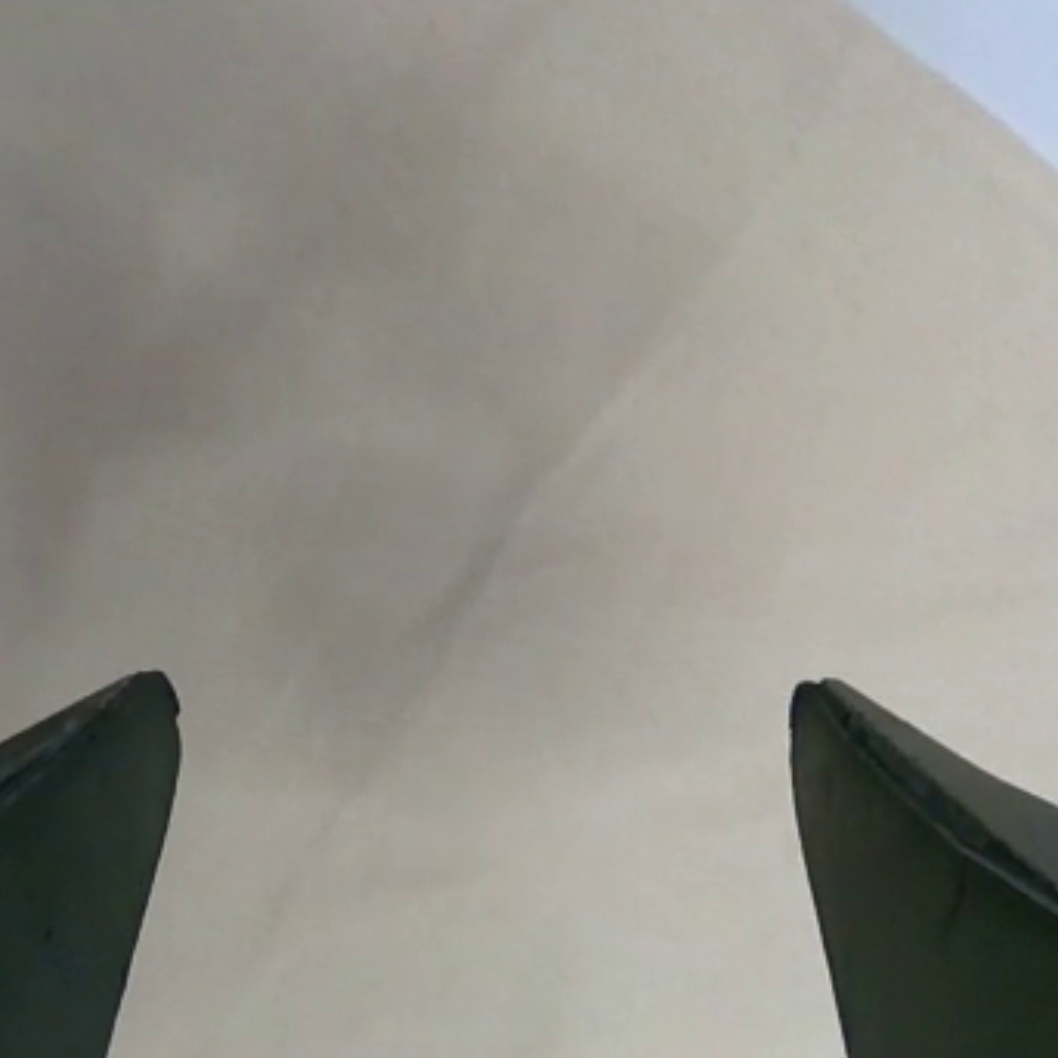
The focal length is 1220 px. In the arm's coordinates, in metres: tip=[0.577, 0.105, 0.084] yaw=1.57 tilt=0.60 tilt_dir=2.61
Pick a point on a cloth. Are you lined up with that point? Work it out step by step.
Cloth: pixel (326, 261)
Spot straight below the gripper: (383, 538)
Gap right in the picture ≈ -0.007 m
Gap up in the picture ≈ 0.045 m
Picture right, in the arm's axes = (cos(yaw), sin(yaw)) = (cos(1.57), sin(1.57)) = (0.001, 1.000)
Picture up, in the arm's axes = (-sin(yaw), cos(yaw)) = (-1.000, 0.001)
Move = gap right · picture right + gap up · picture up = -0.007 · (0.001, 1.000) + 0.045 · (-1.000, 0.001) = (-0.045, -0.007) m
Goal = tip + move = (0.577, 0.105) + (-0.045, -0.007) = (0.532, 0.098) m
Distance to move = √((-0.045)² + (-0.007)²) = 0.046 m
Lined up (within 0.02 m)? 0.046 ≥ 0.02, so no
